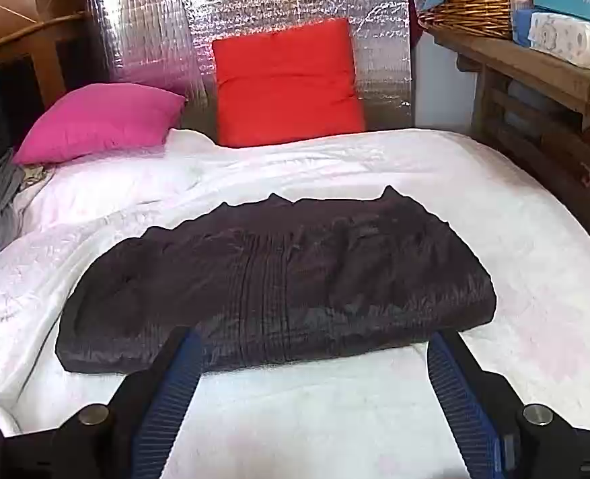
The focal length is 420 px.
From the camera's viewpoint, the closer of the surface at [451, 438] and the surface at [372, 138] is the surface at [451, 438].
From the camera's viewpoint, the closer of the surface at [369, 108] and the surface at [271, 146] is the surface at [271, 146].
From the camera's viewpoint, the closer of the surface at [293, 59] and the surface at [178, 307] is the surface at [178, 307].
The surface at [61, 405] appears at a camera distance of 42 centimetres.
The vector from the surface at [271, 146] to the surface at [451, 438] has a length of 79 centimetres.
The direct distance between the surface at [61, 405] and the surface at [372, 138] works out to 86 centimetres.
